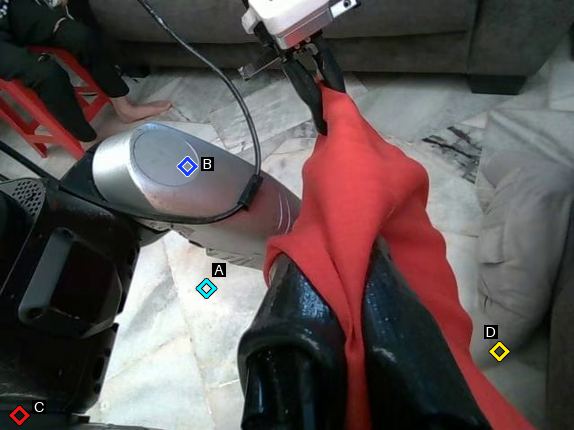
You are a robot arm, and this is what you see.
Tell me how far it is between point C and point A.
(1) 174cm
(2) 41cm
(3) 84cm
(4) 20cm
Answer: 3
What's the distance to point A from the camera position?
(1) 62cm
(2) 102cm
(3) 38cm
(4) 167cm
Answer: 2
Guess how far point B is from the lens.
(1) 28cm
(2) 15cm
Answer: 1
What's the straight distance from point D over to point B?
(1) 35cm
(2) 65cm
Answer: 2
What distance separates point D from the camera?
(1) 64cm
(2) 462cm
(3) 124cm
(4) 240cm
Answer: 1
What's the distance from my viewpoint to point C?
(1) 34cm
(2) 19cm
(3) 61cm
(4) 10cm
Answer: 2
